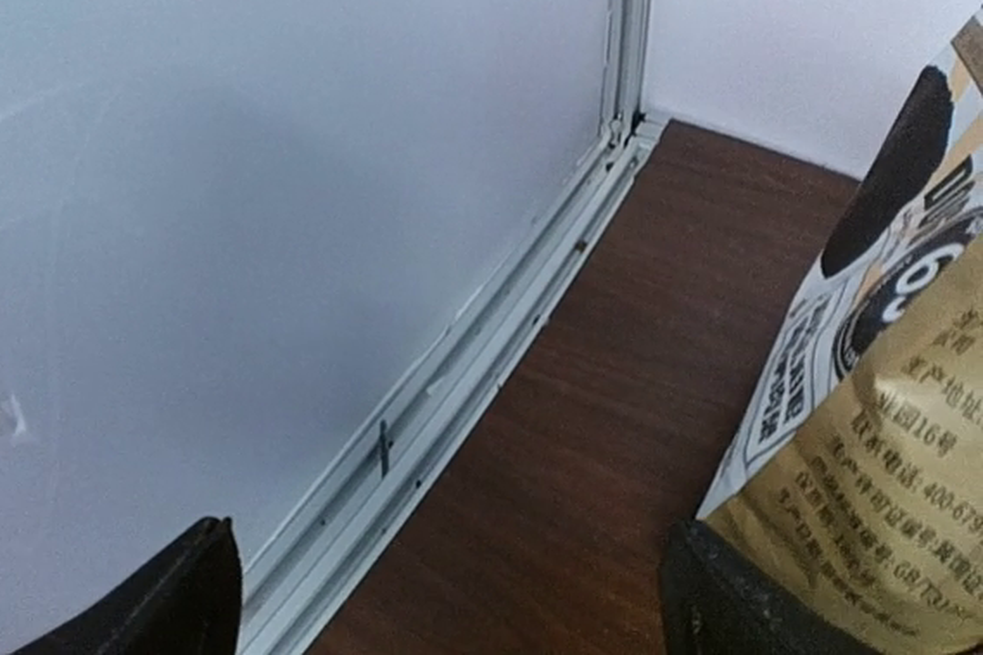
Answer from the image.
Question: What is the lateral distance, with direction, from the gripper tips to the pet food bag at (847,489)? Measure in meters.
Answer: Right: 0.105 m

Question: Robot, how far forward along the gripper's axis is the pet food bag from your fingertips? Measure in meters.
Answer: 0.023 m

